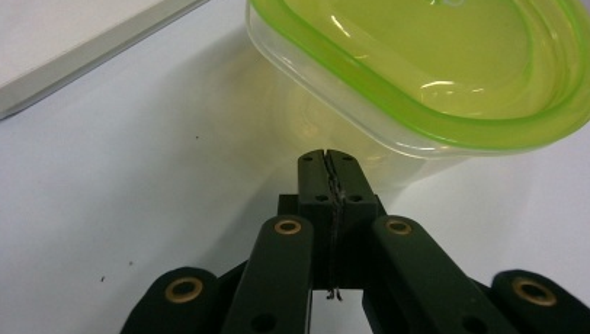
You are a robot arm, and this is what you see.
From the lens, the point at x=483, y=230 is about 127 millimeters away.
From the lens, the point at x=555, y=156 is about 155 millimeters away.
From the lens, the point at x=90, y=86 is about 123 millimeters away.
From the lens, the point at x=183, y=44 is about 143 millimeters away.
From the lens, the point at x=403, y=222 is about 74 millimeters away.
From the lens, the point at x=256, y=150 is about 124 millimeters away.
